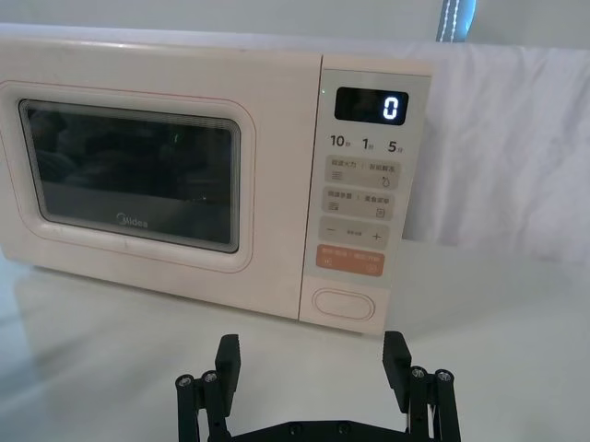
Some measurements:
**The length of the orange key at <349, 261> is what?**
Approximately 5.8cm

**Longest side of the button at <343, 302> — how long?**
Approximately 5.8cm

**What's the as-the-crow-flies distance from the button at <343, 302> to the orange key at <349, 261>?**
Approximately 4.4cm

